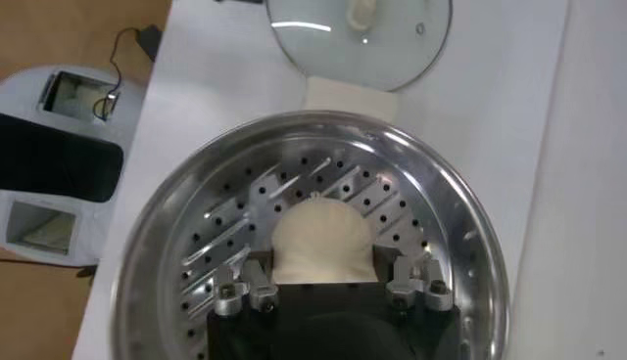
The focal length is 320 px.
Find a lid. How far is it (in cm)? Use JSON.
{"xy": [366, 43], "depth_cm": 48.1}
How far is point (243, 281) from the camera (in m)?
0.165
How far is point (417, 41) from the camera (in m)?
0.489
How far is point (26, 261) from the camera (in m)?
1.091
